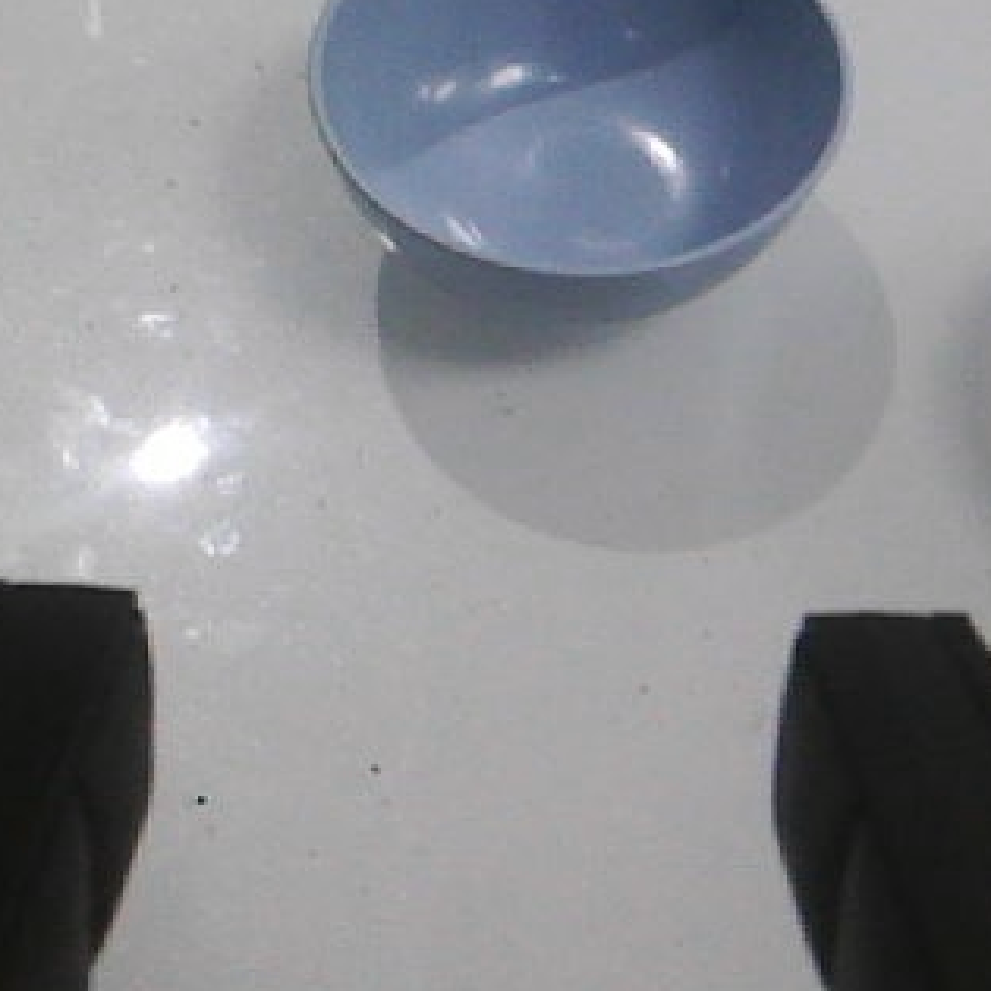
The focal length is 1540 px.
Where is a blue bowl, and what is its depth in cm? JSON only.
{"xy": [583, 86], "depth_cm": 44.0}
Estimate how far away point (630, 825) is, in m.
0.333
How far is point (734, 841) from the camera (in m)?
0.331
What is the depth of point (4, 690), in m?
0.100
